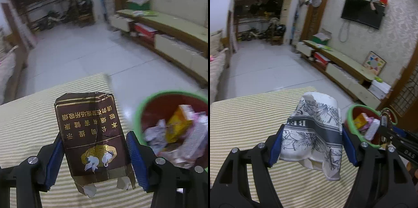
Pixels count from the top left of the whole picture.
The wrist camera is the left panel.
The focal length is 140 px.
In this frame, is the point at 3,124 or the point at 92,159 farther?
the point at 3,124

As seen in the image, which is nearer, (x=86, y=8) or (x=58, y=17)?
(x=86, y=8)

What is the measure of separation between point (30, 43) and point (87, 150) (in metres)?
3.057

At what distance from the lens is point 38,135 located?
13.79 inches

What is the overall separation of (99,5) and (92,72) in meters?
2.268

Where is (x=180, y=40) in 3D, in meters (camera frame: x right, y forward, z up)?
(0.704, 1.010, 0.561)

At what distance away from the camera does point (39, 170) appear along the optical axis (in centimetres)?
6.8

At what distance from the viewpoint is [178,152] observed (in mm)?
303

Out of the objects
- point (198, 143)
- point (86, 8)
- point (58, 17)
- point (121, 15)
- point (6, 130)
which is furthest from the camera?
point (58, 17)

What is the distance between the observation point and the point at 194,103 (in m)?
0.341

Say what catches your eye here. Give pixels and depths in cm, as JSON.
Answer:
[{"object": "long low cabinet", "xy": [186, 39], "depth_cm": 91.1}]

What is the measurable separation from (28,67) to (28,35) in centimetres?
118.6

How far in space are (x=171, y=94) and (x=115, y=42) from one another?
5.595ft

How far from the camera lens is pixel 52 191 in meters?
0.239

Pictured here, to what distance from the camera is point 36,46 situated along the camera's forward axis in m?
2.530

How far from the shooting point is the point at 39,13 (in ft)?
11.056

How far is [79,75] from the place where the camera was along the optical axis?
1360 mm

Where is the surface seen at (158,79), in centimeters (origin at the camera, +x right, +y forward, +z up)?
(47.9, 113.1, 21.1)
